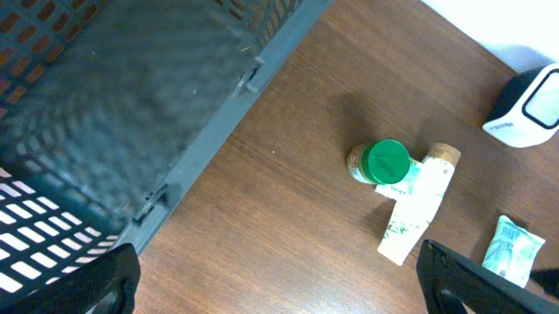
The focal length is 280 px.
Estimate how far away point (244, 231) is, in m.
0.454
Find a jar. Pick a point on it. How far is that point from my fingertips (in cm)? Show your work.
Where the fingertips would meet: pixel (277, 257), depth ≈ 9.5 cm
Jar: pixel (379, 161), depth ≈ 40.6 cm
Ahead = object depth - fingertip depth = 40.6 - 9.5 = 31.1 cm
Right of the fingertips ≈ 14.3 cm
Down from the fingertips ≈ -2.8 cm
Straight-line distance = √(ahead² + right² + down²) = √(31.1² + 14.3² + (-2.8)²) = 34.3 cm
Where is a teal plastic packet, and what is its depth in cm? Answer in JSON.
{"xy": [515, 245], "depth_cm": 50.9}
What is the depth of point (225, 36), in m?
0.462
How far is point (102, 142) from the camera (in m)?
0.426
